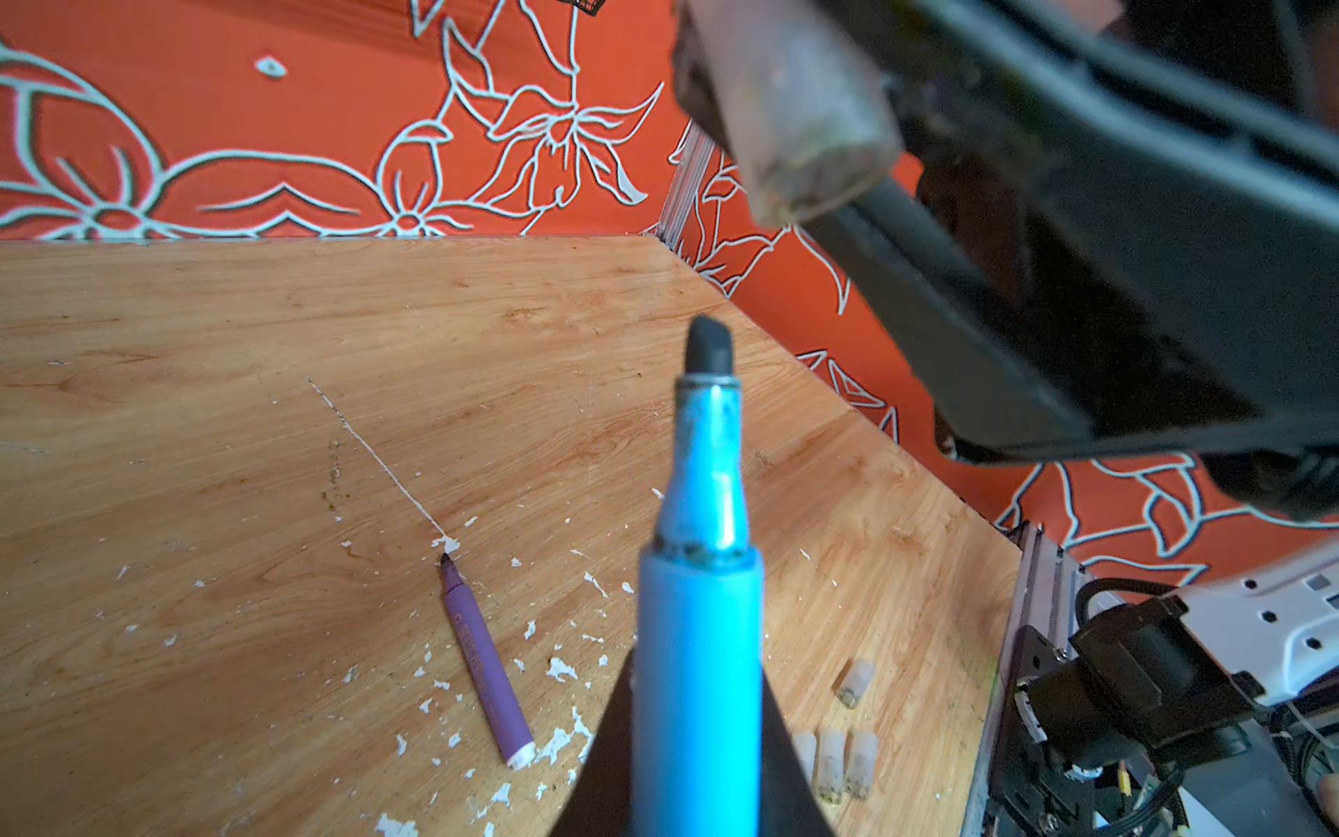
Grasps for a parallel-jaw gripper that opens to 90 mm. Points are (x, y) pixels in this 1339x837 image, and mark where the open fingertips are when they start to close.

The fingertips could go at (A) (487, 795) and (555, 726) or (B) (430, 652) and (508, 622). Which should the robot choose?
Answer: B

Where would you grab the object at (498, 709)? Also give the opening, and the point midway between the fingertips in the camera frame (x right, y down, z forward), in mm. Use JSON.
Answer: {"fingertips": [[443, 668], [506, 634]], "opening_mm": 36, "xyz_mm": [-119, 134, 273]}

